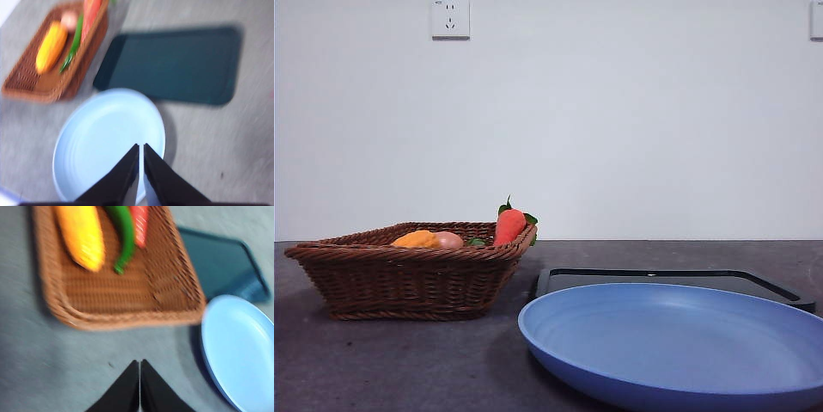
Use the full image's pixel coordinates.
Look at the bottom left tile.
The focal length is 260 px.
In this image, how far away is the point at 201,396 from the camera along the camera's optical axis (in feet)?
1.113

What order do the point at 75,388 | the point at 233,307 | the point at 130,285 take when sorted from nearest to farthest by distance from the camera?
the point at 75,388
the point at 130,285
the point at 233,307

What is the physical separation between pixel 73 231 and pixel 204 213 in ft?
1.247

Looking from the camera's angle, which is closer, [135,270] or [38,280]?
[38,280]

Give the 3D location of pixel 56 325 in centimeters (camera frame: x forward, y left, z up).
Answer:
(28.3, 8.8, -1.8)

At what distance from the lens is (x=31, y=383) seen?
0.246 metres

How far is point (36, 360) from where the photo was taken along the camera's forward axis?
0.258 m

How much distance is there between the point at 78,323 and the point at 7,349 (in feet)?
0.256

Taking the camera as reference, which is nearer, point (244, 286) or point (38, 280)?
point (38, 280)

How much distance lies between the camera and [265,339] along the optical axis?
0.467m

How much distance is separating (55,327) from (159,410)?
225 mm

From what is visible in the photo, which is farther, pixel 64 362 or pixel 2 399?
pixel 64 362

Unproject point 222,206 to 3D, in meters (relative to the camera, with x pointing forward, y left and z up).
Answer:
(0.640, -0.213, 0.255)

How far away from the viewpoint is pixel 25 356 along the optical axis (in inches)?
10.00

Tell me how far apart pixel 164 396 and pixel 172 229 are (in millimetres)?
325

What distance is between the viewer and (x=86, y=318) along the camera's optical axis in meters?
0.236

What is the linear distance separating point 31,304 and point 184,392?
210 mm

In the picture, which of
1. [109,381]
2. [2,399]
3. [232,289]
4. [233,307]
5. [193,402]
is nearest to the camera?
[2,399]

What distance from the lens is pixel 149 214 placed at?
402 mm

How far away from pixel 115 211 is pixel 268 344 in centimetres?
34.7

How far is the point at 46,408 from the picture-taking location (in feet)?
0.796

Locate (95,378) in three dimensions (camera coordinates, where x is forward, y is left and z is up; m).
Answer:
(0.278, 0.045, -0.075)

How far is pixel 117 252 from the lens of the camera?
0.369 meters
